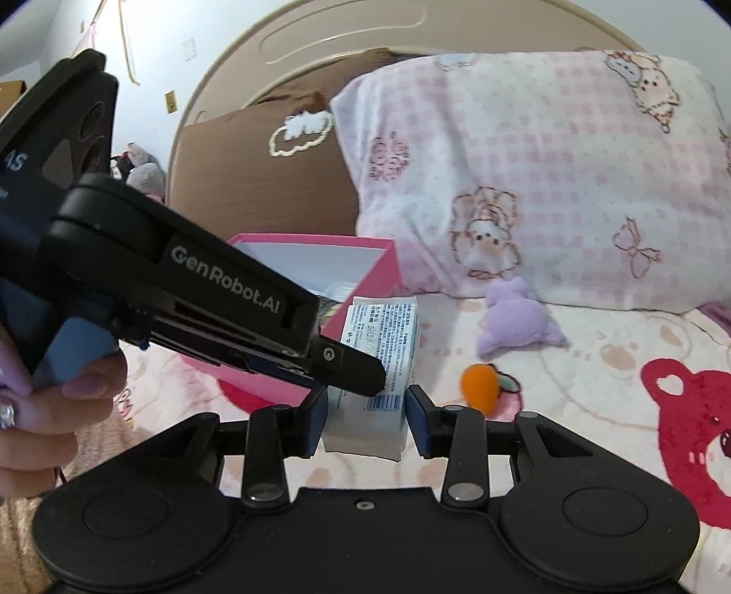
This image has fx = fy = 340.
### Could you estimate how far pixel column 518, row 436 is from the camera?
I'd estimate 8.1 centimetres.

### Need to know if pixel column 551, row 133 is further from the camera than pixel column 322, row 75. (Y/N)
N

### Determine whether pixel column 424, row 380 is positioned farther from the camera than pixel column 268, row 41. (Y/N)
N

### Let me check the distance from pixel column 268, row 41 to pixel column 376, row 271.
Around 64.8 centimetres, point to point.

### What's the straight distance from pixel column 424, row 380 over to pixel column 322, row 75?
Roughly 56.9 centimetres in a straight line.

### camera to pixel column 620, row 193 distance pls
Around 32.8 centimetres.

